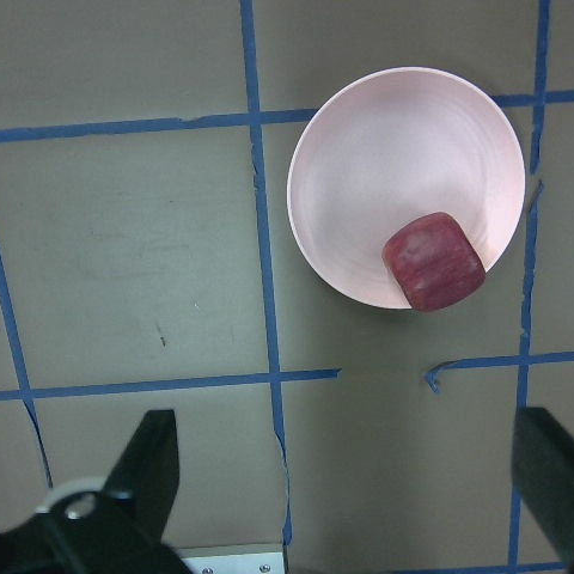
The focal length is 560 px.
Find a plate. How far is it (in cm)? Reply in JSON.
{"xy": [390, 156], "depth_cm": 47.4}
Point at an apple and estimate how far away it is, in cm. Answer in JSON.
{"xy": [433, 260], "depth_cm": 42.8}
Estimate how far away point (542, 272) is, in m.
0.510
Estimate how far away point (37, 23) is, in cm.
44.2
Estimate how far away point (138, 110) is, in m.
0.462
